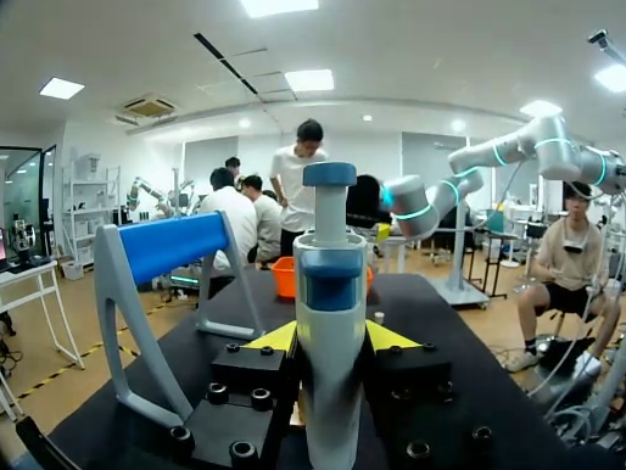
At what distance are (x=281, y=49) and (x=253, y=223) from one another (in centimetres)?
189.1

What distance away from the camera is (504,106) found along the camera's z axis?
9.768 ft

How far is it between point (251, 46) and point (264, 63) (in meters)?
0.43

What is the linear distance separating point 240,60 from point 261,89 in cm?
95.9

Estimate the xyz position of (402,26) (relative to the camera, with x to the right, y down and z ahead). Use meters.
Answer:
(0.773, -1.883, 1.658)

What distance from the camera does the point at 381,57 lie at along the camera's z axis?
7.608 feet

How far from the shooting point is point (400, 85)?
306.1 cm

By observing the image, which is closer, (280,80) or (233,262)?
(233,262)

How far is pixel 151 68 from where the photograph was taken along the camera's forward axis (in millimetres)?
2103

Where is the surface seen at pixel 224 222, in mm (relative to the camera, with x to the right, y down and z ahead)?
(-171, -24, 480)

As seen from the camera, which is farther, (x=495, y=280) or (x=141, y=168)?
(x=141, y=168)

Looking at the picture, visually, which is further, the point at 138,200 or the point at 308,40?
the point at 138,200

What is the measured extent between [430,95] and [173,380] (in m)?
4.27

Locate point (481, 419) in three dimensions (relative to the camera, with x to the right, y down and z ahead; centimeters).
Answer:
(23.0, 26.5, 23.5)

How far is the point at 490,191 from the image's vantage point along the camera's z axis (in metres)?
5.07

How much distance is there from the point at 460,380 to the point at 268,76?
3510 mm

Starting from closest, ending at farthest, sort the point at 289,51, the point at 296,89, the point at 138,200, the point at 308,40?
the point at 308,40 → the point at 289,51 → the point at 138,200 → the point at 296,89

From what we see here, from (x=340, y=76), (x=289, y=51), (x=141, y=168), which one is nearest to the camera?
(x=289, y=51)

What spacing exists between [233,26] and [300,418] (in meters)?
2.62

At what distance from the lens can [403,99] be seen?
3.54 m

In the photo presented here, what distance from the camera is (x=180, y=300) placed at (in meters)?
2.48

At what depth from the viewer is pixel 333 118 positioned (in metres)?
4.52

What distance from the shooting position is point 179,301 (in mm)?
2431
